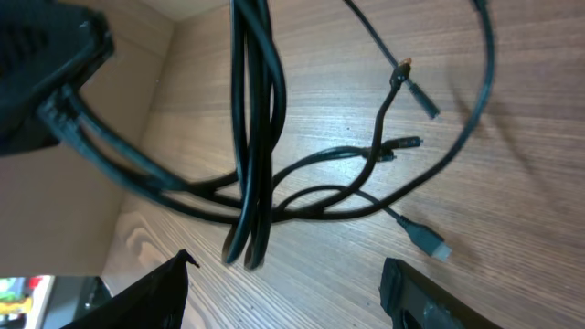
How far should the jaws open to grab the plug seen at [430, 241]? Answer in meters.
0.022 m
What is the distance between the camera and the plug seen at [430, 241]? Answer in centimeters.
28.8 cm
